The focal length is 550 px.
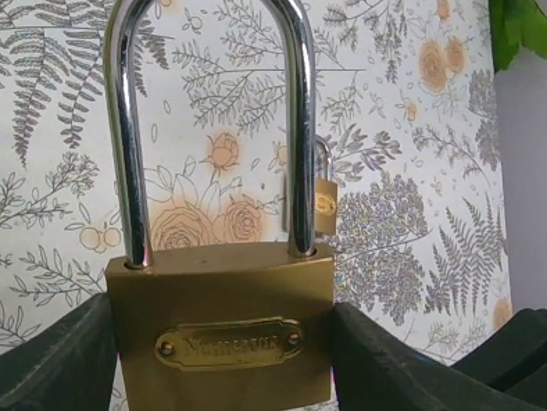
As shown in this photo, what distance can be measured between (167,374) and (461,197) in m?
0.378

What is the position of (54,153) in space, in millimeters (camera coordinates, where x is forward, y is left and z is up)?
(216, 89, 21)

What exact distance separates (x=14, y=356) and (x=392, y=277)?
317mm

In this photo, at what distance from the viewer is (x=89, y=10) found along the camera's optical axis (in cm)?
23.3

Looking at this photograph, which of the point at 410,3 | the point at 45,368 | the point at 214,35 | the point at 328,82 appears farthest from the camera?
the point at 410,3

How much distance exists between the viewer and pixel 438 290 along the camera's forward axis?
1.403ft

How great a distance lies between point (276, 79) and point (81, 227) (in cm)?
14.6

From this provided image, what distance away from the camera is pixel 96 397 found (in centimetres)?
12.0

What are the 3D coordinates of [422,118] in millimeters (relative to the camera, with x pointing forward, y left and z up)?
(426, -111, 64)

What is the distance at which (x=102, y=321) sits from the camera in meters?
0.126

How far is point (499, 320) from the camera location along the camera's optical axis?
501 mm

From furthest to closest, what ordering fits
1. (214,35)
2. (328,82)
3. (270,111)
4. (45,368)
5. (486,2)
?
(486,2) > (328,82) > (270,111) > (214,35) > (45,368)

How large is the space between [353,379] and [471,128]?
1.322 ft

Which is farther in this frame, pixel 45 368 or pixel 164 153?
pixel 164 153

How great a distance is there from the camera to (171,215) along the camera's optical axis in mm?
255

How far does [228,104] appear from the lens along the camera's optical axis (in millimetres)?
286

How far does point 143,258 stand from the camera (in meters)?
0.132

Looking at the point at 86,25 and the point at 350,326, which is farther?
the point at 86,25

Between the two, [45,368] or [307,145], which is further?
[307,145]

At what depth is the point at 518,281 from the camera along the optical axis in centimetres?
54.9

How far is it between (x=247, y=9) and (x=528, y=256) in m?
0.386

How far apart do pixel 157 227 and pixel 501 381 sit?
0.154 metres

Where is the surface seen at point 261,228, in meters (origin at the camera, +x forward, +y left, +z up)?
(0.297, 0.007, -0.013)
